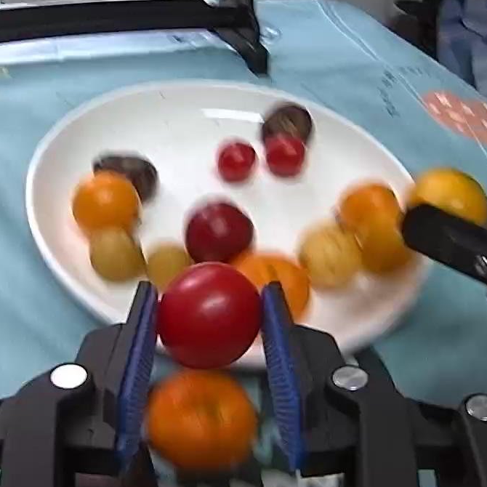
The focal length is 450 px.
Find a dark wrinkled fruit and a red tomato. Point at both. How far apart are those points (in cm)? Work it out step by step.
Dark wrinkled fruit: pixel (136, 168), depth ≈ 27.9 cm
Red tomato: pixel (208, 310), depth ≈ 11.0 cm
Gap across the image ≈ 6.0 cm
Depth gap = 27.9 - 11.0 = 16.9 cm
Total distance = sqrt(gap across the image^2 + depth gap^2) = sqrt(6.0^2 + 16.9^2) = 17.9 cm
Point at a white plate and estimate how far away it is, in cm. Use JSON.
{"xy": [168, 123], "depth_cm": 35.4}
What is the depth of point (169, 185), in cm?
30.6
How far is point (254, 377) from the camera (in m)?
0.203
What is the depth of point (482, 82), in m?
0.939
